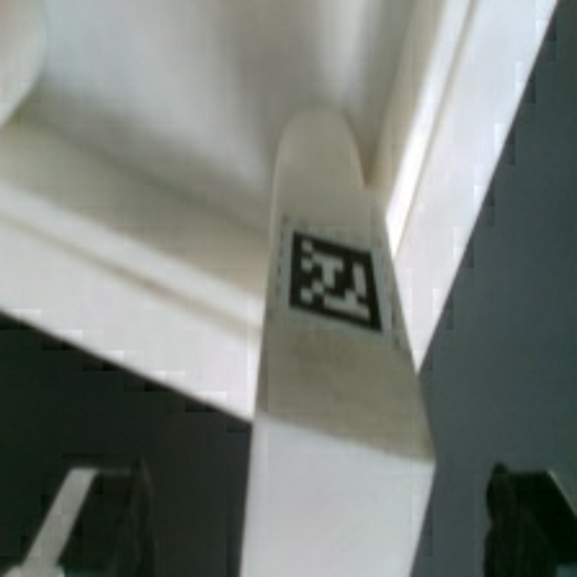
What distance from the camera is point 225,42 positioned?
139 millimetres

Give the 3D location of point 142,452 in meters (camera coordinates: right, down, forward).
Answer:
(-0.074, 0.047, 0.201)

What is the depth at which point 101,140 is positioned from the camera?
14.8 centimetres

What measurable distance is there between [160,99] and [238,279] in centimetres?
4.5

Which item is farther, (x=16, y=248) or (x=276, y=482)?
(x=16, y=248)

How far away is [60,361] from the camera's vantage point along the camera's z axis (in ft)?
0.60

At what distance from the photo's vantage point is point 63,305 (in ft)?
0.46

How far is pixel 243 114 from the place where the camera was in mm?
147

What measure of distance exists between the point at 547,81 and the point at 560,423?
104 millimetres

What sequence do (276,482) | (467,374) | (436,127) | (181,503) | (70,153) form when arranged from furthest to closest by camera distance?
(181,503) > (467,374) > (70,153) > (436,127) > (276,482)

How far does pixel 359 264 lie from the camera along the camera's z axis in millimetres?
99

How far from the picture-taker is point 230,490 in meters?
0.21

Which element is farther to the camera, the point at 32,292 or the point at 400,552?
the point at 32,292

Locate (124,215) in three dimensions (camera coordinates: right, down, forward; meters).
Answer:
(-0.057, -0.013, 0.137)

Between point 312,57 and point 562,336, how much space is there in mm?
136

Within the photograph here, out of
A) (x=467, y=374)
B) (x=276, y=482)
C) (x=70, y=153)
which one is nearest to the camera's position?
(x=276, y=482)

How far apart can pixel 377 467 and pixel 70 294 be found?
11.4cm

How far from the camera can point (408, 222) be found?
13.2 centimetres

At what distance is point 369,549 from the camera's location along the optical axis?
0.244 feet

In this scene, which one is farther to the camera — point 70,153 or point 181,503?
point 181,503

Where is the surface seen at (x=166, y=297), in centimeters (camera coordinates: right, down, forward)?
(-4.3, 0.3, 14.0)

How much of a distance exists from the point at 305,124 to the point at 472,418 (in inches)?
4.76

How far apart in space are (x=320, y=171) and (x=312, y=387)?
0.06 m
